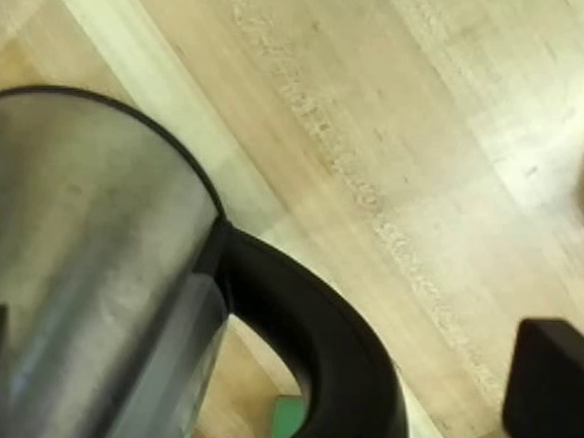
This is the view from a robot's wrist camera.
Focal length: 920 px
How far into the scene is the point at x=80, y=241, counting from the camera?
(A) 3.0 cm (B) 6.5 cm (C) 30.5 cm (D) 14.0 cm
(C)
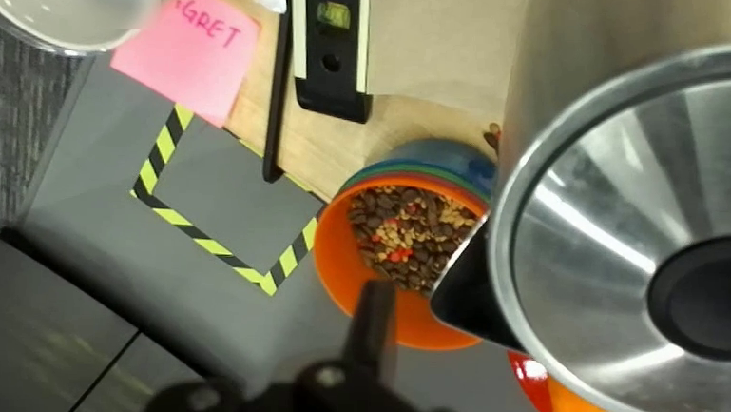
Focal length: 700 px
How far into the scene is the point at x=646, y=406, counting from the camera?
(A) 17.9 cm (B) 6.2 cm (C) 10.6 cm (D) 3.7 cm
(A)
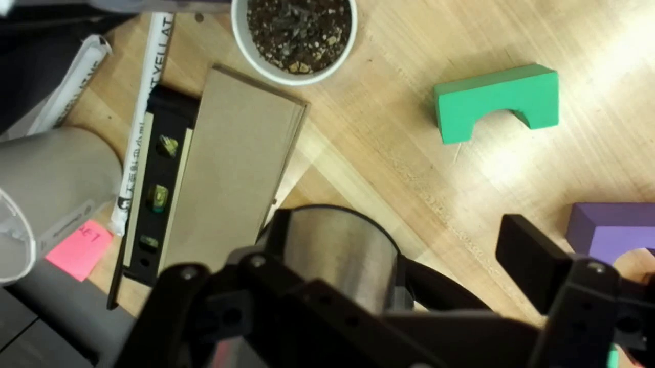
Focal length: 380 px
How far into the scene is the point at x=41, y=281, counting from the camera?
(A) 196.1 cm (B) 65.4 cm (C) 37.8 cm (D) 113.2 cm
(A)
